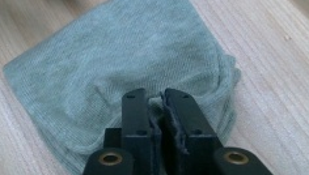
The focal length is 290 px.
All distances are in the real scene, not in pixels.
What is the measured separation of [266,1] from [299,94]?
47 millimetres

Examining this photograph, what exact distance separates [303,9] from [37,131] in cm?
13.6

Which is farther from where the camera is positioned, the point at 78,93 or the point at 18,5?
the point at 18,5

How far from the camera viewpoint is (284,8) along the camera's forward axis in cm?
14.2

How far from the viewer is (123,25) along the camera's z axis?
10.7cm

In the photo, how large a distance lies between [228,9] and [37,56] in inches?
3.60

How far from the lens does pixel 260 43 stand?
0.447ft

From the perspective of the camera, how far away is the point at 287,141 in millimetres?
123

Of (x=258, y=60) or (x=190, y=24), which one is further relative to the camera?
(x=258, y=60)

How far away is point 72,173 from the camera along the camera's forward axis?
0.343 ft

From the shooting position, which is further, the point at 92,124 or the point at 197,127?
the point at 92,124

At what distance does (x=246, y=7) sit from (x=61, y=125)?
0.103 m

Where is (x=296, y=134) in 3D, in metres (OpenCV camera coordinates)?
(0.059, 0.020, 0.124)

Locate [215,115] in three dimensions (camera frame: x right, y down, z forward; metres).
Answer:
(0.020, 0.009, 0.096)

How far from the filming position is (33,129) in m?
0.123

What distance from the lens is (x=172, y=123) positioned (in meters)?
0.071

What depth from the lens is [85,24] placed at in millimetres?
109
